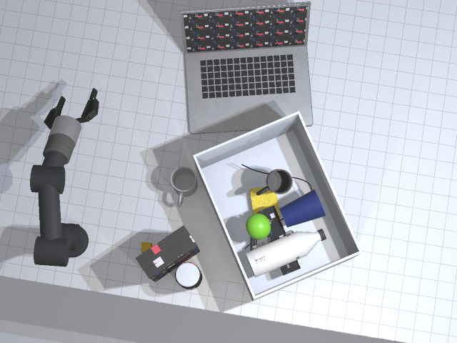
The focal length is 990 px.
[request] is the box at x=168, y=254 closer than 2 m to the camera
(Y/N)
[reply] N
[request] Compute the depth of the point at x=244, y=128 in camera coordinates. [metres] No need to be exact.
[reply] 2.8 m
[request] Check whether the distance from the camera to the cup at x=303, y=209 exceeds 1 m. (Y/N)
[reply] Y
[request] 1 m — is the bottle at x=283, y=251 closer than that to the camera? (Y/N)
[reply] N
